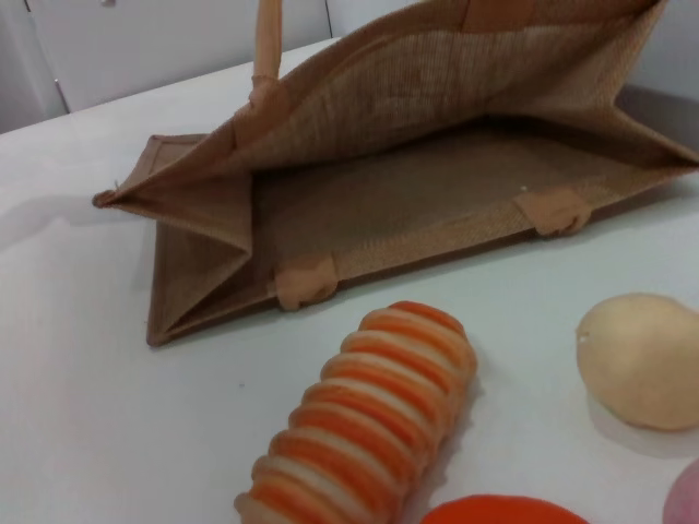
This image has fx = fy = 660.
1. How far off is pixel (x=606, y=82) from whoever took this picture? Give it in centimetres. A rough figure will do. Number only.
46
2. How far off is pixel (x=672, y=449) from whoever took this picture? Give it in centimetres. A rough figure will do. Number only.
31
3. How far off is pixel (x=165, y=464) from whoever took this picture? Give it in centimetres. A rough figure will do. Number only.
34
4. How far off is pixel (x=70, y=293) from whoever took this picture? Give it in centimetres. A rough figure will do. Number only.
49
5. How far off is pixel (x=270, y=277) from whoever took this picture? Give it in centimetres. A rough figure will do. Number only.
45
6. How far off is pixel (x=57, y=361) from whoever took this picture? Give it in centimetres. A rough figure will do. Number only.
42
